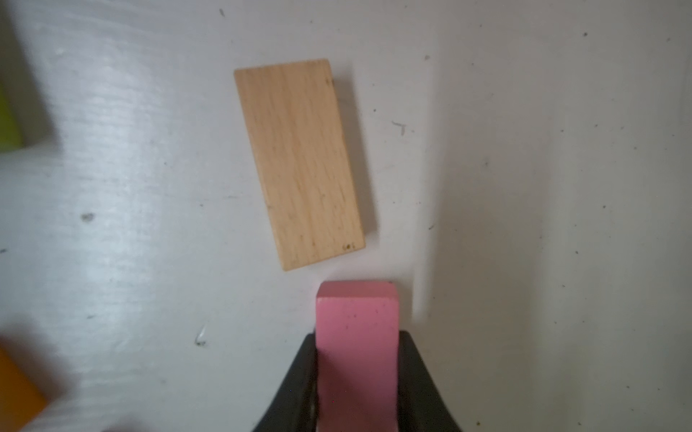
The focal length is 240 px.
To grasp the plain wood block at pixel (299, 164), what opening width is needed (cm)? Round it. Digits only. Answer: 3
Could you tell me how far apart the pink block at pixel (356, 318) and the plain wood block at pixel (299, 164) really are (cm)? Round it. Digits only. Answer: 5
